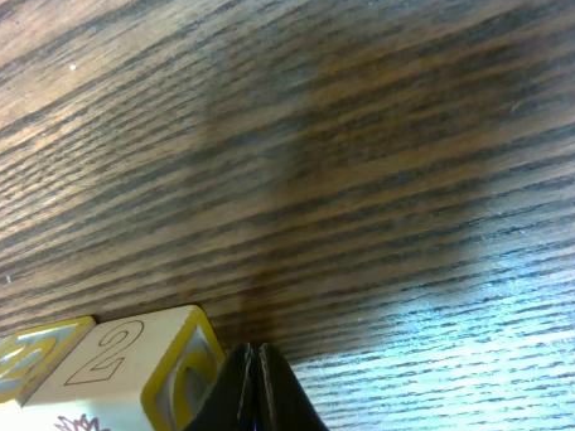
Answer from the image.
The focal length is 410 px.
1. From the camera's point of view, is point x=251, y=15 more than 17 centimetres away?
No
2. Find the depth of point x=104, y=279. In cm, please.
Approx. 9.8 centimetres
3. Judge whether point x=312, y=82 lies more than 16 centimetres away from the camera.
No
4. What's the depth of point x=37, y=110 in this frame? In cm, please.
Approx. 8.3 centimetres
5. Find the distance between point x=104, y=279 and point x=37, y=110. In cm, please.
Approx. 4.2 centimetres
6. please estimate depth for point x=88, y=101
In cm, please.
Approx. 8.1 centimetres
7. Please report the distance between the lens and point x=30, y=206. In cm, please.
Approx. 9.3 centimetres
